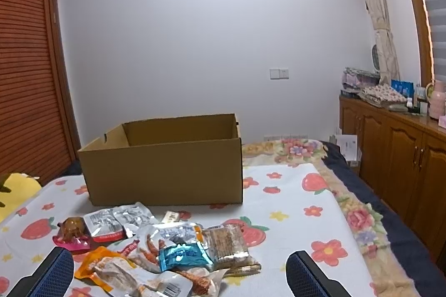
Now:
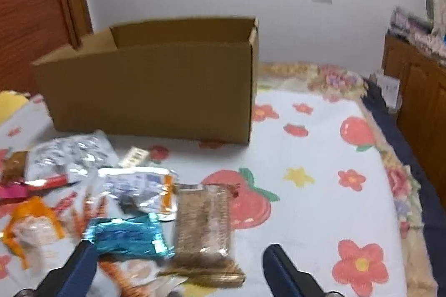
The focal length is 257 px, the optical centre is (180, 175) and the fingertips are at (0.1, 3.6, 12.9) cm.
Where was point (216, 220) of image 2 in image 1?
[237, 240]
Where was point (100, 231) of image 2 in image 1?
[168, 254]
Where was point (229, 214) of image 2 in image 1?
[243, 238]
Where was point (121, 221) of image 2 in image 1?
[181, 246]
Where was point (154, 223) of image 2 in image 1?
[200, 247]
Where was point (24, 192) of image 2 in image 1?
[87, 245]
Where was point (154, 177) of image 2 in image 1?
[188, 227]
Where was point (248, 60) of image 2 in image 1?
[239, 148]
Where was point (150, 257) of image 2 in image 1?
[203, 266]
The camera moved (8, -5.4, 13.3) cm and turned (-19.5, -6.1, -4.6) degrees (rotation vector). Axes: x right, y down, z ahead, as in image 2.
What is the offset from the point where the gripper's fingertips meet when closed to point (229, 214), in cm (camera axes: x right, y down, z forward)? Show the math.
Same point in image 1: (243, 238)
Lens distortion: small
Without the rotation = (243, 238) rotated by (19.5, 6.1, 4.6) degrees = (269, 156)
Disparity in y = 156 − 214 = -58 px
Pixels from centre = 156 − 175 = -19 px
Depth = (focal length × move down − pixels from centre × move ahead) ÷ disparity = (257 × (-5.4) − (-19) × 13.3) ÷ (-58) = (-1387.8 − (-252.7)) ÷ (-58) = -1135.1 ÷ (-58) = 19.6 cm
Right of the camera = (x − centre x) × depth ÷ focal length = (229 − 180) × 19.6 ÷ 257 = 3.7 cm
Down from the camera = (y − centre y) × depth ÷ focal length = (214 − 175) × 19.6 ÷ 257 = 3.0 cm
Offset = (right, down, depth) − fingertips = (3.7, 3.0, 19.6) − (0.1, 3.6, 12.9) = (3.6, -0.6, 6.7) cm
Between the fingers? no
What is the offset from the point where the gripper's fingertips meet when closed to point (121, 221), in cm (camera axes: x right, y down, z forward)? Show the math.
Same point in image 1: (181, 246)
Lens distortion: small
Without the rotation = (181, 246) rotated by (19.5, 6.1, 4.6) degrees = (206, 158)
Disparity in x = 206 − 121 = 85 px
Pixels from centre = 206 − 180 = 26 px
Depth = (focal length × move right − pixels from centre × move ahead) ÷ disparity = (257 × 8 − 26 × 13.3) ÷ 85 = (2056 − 345.8) ÷ 85 = 1710.2 ÷ 85 = 20.1 cm
Right of the camera = (x − centre x) × depth ÷ focal length = (121 − 180) × 20.1 ÷ 257 = -4.6 cm
Down from the camera = (y − centre y) × depth ÷ focal length = (221 − 175) × 20.1 ÷ 257 = 3.6 cm
Offset = (right, down, depth) − fingertips = (-4.6, 3.6, 20.1) − (0.1, 3.6, 12.9) = (-4.7, 0.0, 7.2) cm
Between the fingers? no
